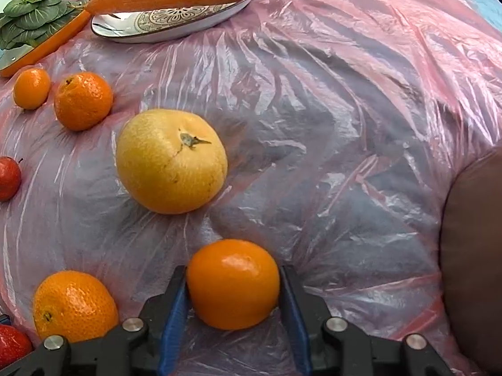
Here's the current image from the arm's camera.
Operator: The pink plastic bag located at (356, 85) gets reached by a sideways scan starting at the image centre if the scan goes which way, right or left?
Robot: Right
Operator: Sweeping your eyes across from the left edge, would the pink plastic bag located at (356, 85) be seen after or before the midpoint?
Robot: After
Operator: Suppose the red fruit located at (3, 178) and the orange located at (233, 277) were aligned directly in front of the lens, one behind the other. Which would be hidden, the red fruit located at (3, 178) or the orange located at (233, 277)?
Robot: The red fruit
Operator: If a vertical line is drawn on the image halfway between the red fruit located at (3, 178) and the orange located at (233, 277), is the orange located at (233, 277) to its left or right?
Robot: Right
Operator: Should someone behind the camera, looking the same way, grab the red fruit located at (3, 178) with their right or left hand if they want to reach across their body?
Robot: Right
